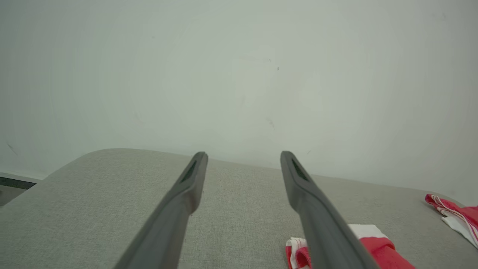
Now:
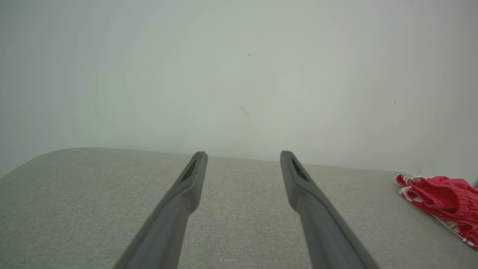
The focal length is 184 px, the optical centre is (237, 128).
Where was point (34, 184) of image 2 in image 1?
[87, 178]
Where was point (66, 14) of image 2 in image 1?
[117, 31]
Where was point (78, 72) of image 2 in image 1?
[123, 81]
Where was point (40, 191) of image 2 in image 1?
[93, 184]
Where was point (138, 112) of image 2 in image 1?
[172, 118]
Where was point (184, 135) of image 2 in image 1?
[211, 141]
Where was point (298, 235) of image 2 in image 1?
hidden
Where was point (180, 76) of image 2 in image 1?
[212, 86]
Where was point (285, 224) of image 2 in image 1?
hidden
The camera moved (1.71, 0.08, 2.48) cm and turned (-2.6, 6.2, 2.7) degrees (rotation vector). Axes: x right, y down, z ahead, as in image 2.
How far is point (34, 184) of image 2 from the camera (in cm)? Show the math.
In image 1: (87, 178)
Lens distortion: too large to triangulate
Depth ≈ 25.9 cm
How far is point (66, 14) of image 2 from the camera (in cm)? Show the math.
In image 1: (117, 31)
Lens distortion: too large to triangulate
Depth ≈ 40.9 cm
